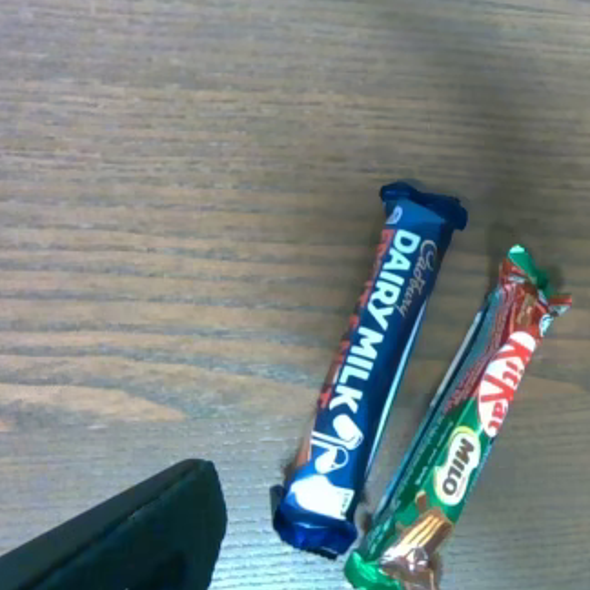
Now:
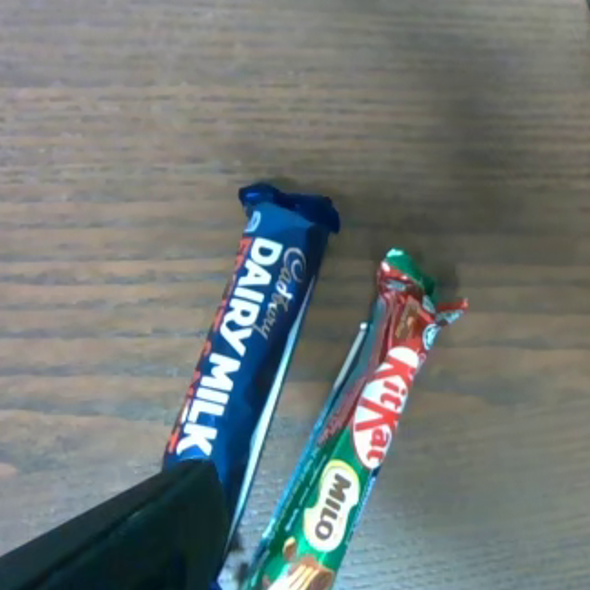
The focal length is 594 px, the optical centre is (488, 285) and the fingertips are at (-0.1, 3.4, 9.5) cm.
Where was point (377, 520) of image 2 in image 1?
[483, 486]
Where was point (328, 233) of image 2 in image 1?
[453, 230]
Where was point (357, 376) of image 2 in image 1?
[476, 356]
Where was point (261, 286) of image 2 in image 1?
[402, 271]
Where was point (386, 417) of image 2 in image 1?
[506, 393]
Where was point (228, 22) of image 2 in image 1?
[370, 41]
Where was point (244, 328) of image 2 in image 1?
[387, 307]
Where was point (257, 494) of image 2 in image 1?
[382, 454]
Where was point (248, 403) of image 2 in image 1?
[386, 372]
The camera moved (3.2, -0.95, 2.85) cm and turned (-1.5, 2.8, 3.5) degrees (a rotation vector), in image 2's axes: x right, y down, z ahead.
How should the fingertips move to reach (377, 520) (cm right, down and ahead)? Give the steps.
In image 1: (483, 486)
Lens distortion: small
Without the rotation = (483, 486) rotated by (1.5, -2.8, -3.5) degrees = (466, 470)
Parallax in x = 466 − 377 = 89 px
Pixels from centre = 466 − 488 = -22 px
Depth = (focal length × move right − pixels from centre × move ahead) ÷ parallax = (594 × 3.2 − (-22) × 2.85) ÷ 89 = (1900.8 − (-62.7)) ÷ 89 = 1963.5 ÷ 89 = 22.1 cm
Right of the camera = (x − centre x) × depth ÷ focal length = (377 − 488) × 22.1 ÷ 594 = -4.1 cm
Down from the camera = (y − centre y) × depth ÷ focal length = (520 − 285) × 22.1 ÷ 594 = 8.7 cm
Offset = (right, down, depth) − fingertips = (-4.1, 8.7, 22.1) − (-0.1, 3.4, 9.5) = (-4.0, 5.3, 12.6) cm
Is that point where the fingertips would close? no
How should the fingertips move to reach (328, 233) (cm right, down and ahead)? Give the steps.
In image 1: (453, 230)
Lens distortion: small
Without the rotation = (453, 230) rotated by (1.5, -2.8, -3.5) degrees = (420, 217)
Parallax in x = 420 − 328 = 92 px
Pixels from centre = 420 − 488 = -68 px
Depth = (focal length × move right − pixels from centre × move ahead) ÷ parallax = (594 × 3.2 − (-68) × 2.85) ÷ 92 = (1900.8 − (-193.8)) ÷ 92 = 2094.6 ÷ 92 = 22.8 cm
Right of the camera = (x − centre x) × depth ÷ focal length = (328 − 488) × 22.8 ÷ 594 = -6.1 cm
Down from the camera = (y − centre y) × depth ÷ focal length = (233 − 285) × 22.8 ÷ 594 = -2.0 cm
Offset = (right, down, depth) − fingertips = (-6.1, -2.0, 22.8) − (-0.1, 3.4, 9.5) = (-6.0, -5.4, 13.3) cm
Is that point where the fingertips would close? no
